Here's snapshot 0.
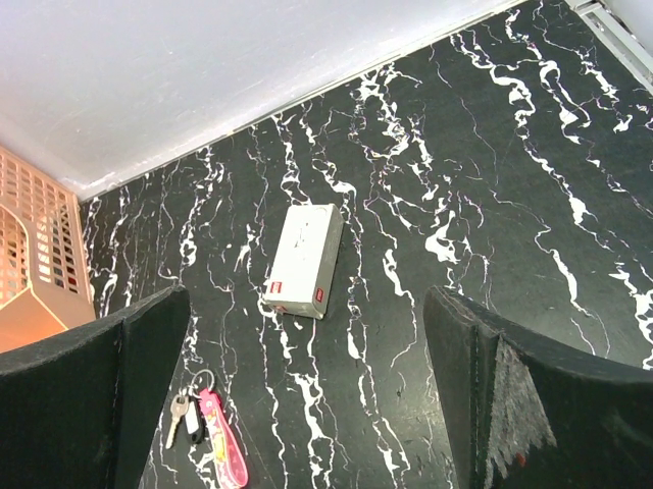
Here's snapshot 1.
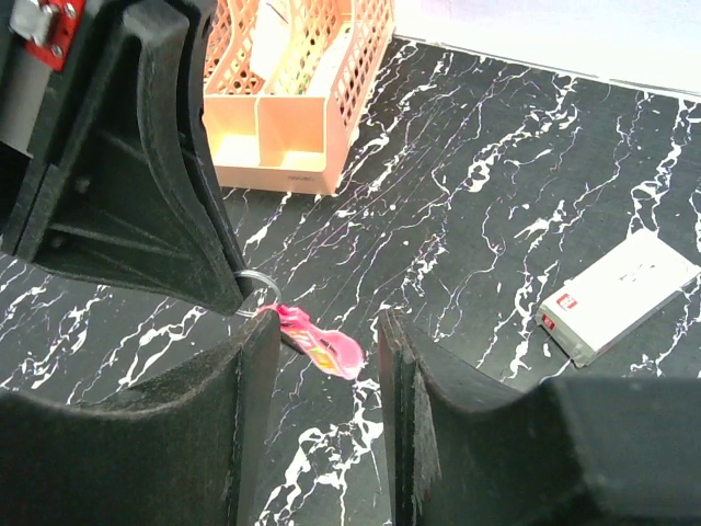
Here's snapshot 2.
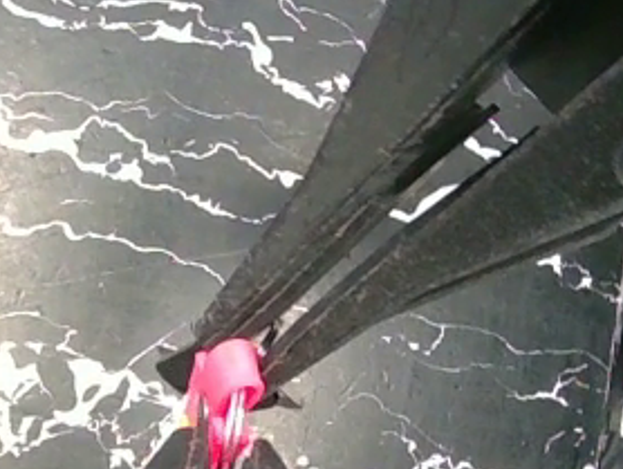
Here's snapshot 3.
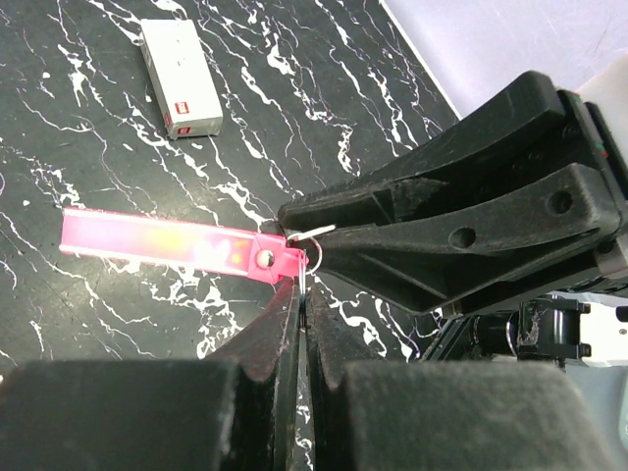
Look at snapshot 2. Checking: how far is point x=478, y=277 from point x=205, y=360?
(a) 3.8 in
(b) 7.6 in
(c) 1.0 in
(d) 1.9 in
d
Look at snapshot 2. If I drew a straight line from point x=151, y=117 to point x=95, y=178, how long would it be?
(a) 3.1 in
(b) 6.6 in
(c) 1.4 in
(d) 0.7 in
c
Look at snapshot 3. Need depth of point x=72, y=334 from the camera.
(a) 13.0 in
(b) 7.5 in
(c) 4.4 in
a
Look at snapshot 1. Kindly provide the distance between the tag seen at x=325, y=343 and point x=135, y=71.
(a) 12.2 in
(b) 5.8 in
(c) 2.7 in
b
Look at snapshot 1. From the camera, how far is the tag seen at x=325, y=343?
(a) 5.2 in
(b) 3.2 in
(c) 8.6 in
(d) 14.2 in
c
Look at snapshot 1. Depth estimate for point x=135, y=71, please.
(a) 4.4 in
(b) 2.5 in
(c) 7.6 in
a
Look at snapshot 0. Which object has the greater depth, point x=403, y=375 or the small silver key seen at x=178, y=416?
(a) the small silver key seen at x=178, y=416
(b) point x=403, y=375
a
